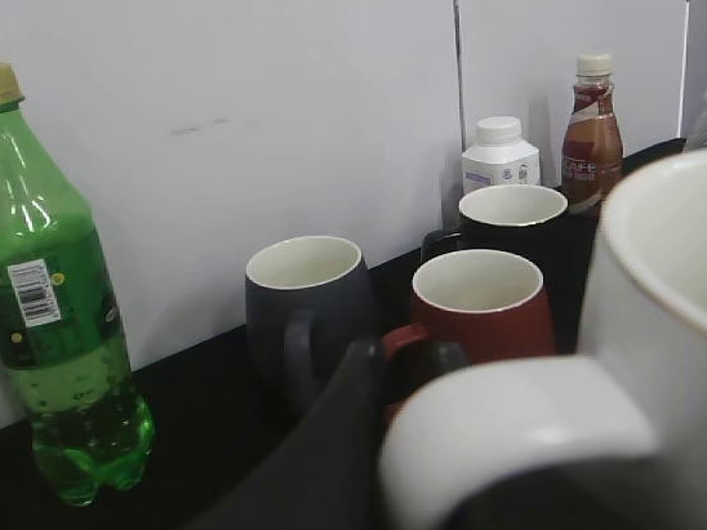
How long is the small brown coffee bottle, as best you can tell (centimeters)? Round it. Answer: 16
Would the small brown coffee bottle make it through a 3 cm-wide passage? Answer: Nope.
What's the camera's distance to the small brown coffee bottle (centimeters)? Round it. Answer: 63
